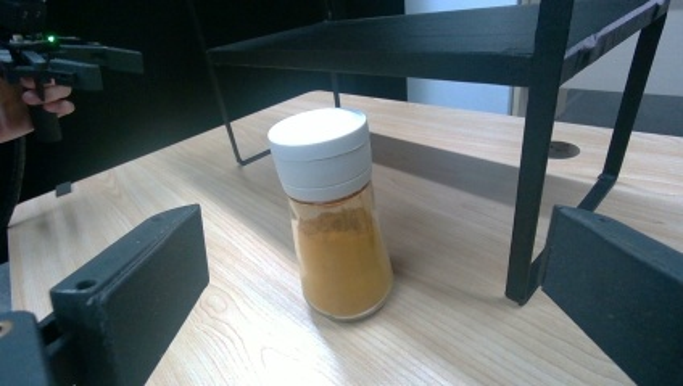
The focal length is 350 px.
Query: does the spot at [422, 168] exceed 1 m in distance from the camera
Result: No.
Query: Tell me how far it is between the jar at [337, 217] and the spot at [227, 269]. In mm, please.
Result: 194 mm.
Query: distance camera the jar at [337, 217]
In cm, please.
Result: 24.7 cm.
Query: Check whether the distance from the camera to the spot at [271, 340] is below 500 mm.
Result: Yes.
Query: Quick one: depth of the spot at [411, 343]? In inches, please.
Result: 10.5 in.
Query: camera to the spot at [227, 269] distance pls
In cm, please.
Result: 38.3 cm.
